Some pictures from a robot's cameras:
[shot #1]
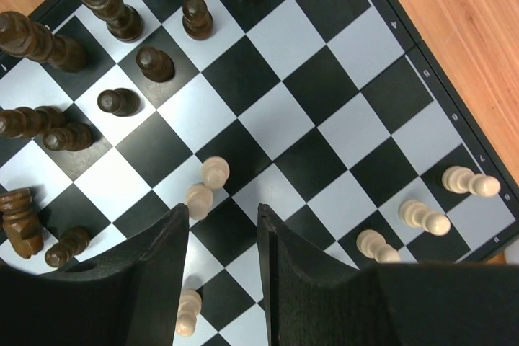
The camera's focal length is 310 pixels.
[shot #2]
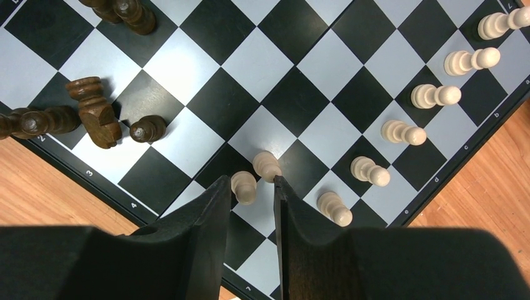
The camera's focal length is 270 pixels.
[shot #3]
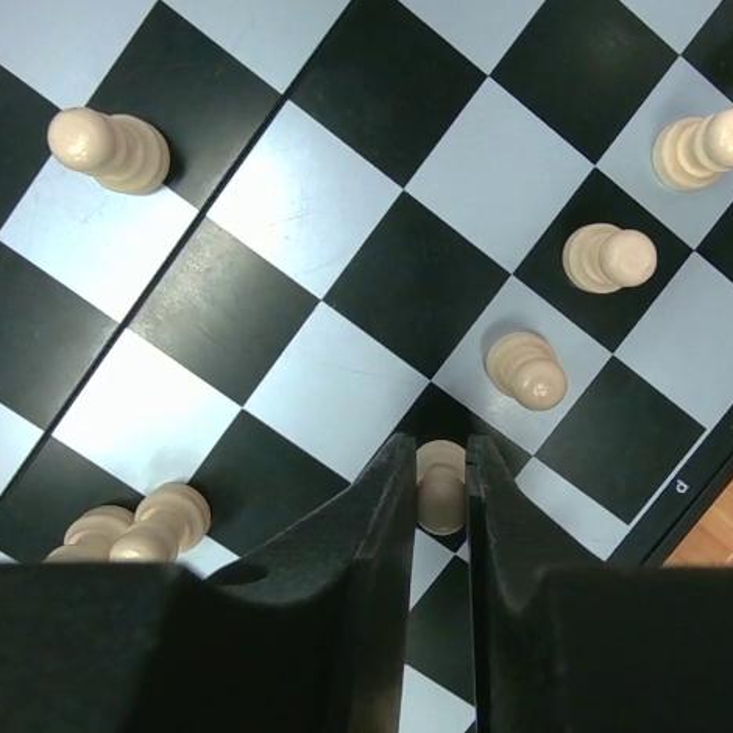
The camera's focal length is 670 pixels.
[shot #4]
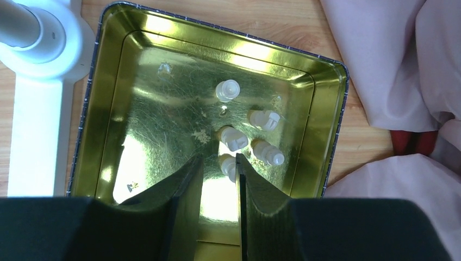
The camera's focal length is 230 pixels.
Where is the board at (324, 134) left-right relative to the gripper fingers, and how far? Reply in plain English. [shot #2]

It comes to 4.6 cm right.

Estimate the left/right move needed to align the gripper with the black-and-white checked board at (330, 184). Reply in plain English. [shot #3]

2.6 cm left or so.

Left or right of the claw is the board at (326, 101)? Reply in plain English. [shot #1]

Hmm, right.

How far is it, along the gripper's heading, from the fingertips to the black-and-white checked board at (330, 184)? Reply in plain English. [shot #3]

Estimated 4.7 cm.

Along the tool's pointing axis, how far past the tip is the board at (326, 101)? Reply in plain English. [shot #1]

Roughly 6.1 cm ahead of the tips.

